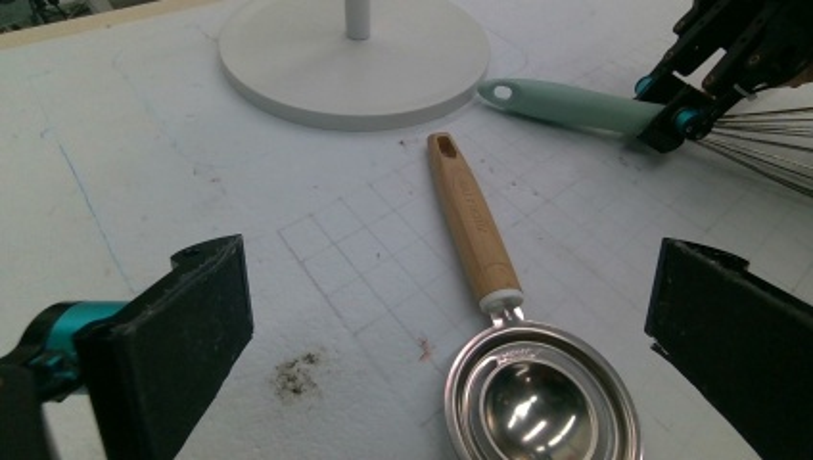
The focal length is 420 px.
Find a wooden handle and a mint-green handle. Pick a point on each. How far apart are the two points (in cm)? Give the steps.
Wooden handle: at (476, 234), depth ≈ 20.2 cm
Mint-green handle: at (562, 104), depth ≈ 27.5 cm
Difference across the image ≈ 11.1 cm
Depth difference = 27.5 - 20.2 = 7.3 cm
Total distance = sqrt(difference across the image^2 + depth difference^2) = sqrt(11.1^2 + 7.3^2) = 13.3 cm
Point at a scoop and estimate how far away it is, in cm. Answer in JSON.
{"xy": [537, 397], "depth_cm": 16.6}
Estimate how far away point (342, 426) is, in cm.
16.3
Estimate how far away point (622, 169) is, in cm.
26.9
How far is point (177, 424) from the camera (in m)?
0.065
